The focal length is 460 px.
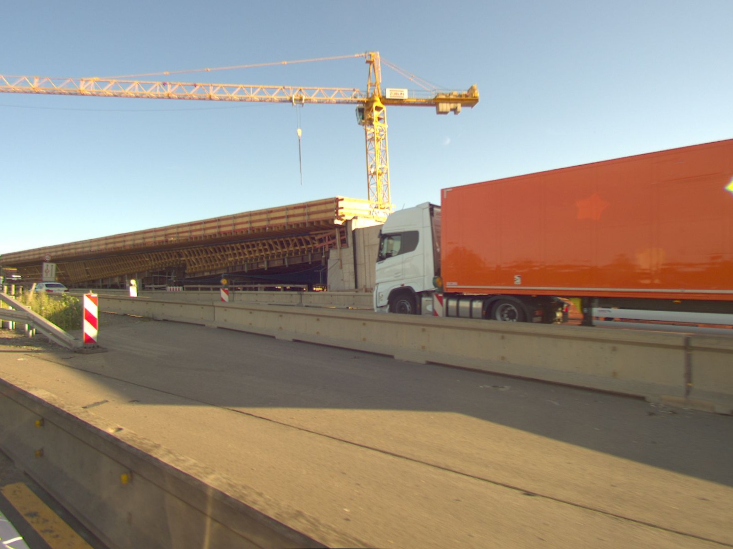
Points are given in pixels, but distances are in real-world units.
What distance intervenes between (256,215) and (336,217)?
7.12m

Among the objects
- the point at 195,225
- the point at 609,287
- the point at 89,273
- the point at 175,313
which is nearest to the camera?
the point at 609,287

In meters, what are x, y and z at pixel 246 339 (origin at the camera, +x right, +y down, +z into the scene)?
(-3.04, 1.59, 11.42)

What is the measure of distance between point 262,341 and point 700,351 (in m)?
8.37

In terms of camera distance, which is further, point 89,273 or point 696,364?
point 89,273

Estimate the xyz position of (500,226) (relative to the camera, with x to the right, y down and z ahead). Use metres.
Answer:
(3.64, -1.28, 12.67)

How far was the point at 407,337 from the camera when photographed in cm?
830

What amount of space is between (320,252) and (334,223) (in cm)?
382

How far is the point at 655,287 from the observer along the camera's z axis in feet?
33.3

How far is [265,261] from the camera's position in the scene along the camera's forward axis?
33.2 m

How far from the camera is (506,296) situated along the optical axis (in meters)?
12.6

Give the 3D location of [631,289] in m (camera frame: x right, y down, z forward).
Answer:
(5.82, 0.31, 10.46)

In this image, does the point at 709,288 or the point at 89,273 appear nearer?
the point at 709,288

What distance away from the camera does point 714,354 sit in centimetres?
518

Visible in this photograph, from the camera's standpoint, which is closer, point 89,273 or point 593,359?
point 593,359

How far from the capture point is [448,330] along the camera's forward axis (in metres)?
7.68

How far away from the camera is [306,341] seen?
33.9 feet

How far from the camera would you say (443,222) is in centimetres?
1397

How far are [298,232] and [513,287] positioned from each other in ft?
63.2

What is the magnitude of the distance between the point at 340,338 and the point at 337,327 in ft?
0.77

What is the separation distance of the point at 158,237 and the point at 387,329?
3470 cm

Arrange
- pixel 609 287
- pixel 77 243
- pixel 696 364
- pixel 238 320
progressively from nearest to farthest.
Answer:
pixel 696 364 < pixel 609 287 < pixel 238 320 < pixel 77 243

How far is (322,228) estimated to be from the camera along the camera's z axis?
2785 cm
